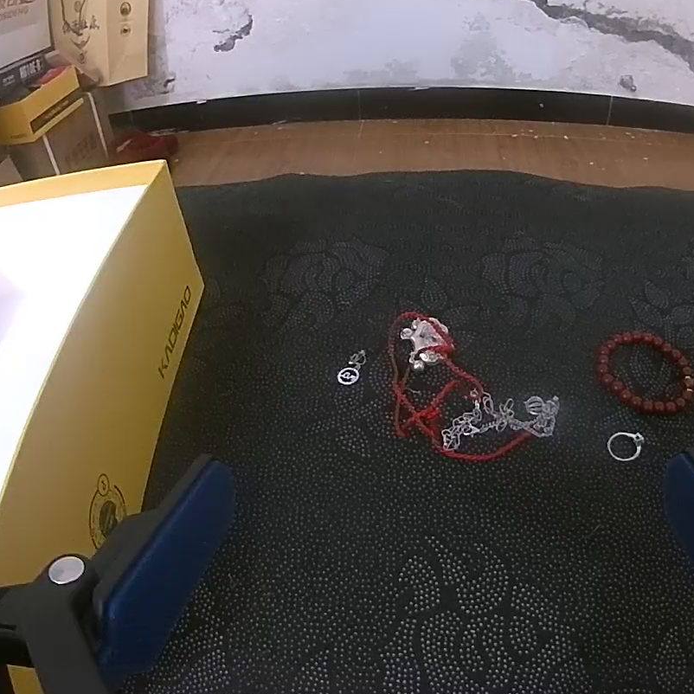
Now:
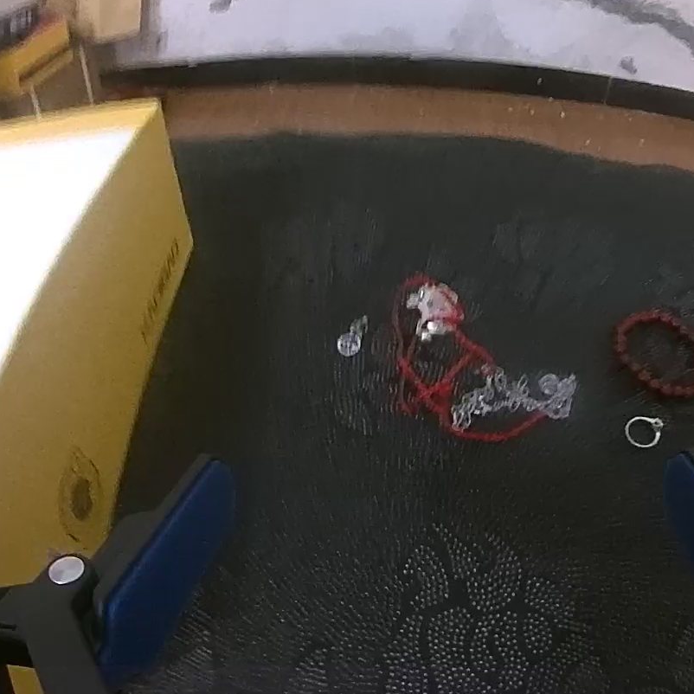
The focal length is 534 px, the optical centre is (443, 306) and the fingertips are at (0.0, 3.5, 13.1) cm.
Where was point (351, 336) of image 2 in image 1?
[350, 368]
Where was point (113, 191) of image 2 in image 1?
[128, 241]
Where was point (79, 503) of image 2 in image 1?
[106, 522]
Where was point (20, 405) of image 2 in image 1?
[50, 438]
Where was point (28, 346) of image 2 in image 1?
[56, 386]
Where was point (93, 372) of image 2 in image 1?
[115, 407]
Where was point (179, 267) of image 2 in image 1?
[192, 309]
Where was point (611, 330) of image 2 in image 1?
[594, 352]
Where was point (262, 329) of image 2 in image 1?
[269, 363]
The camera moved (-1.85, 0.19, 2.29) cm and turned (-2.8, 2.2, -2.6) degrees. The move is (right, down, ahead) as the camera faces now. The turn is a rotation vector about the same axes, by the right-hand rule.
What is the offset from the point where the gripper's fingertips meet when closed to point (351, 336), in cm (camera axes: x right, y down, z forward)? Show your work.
Match in image 1: (350, 368)
Lens distortion: small
Without the rotation = (350, 368) rotated by (2.8, -2.2, 2.6) degrees = (327, 337)
Parallax in x = 327 - 351 = -24 px
Pixels from centre = 327 - 443 = -116 px
Depth = (focal length * move right - pixels from centre * move ahead) / parallax = (534 * (-1.85) - (-116) * 2.29) / (-24) = (-987.9 - (-265.64)) / (-24) = -722.26 / (-24) = 30.1 cm
Right of the camera = (x - centre x) * depth / focal length = (351 - 443) * 30.1 / 534 = -5.2 cm
Down from the camera = (y - centre y) * depth / focal length = (336 - 306) * 30.1 / 534 = 1.7 cm
From the fingertips = (right, down, depth) - fingertips = (-5.2, 1.7, 30.1) - (0.0, 3.5, 13.1) = (-5.2, -1.8, 17.0) cm
Would closing now pinch that exact spot? no
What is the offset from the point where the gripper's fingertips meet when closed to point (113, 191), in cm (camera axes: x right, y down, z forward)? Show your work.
Match in image 1: (128, 241)
Lens distortion: too large to triangulate
Depth ≈ 21.6 cm
Right of the camera ≈ -15.8 cm
Down from the camera ≈ -5.5 cm
From the fingertips = (right, down, depth) - fingertips = (-15.8, -5.5, 21.6) - (0.0, 3.5, 13.1) = (-15.8, -9.0, 8.5) cm
Would closing now pinch that exact spot? no
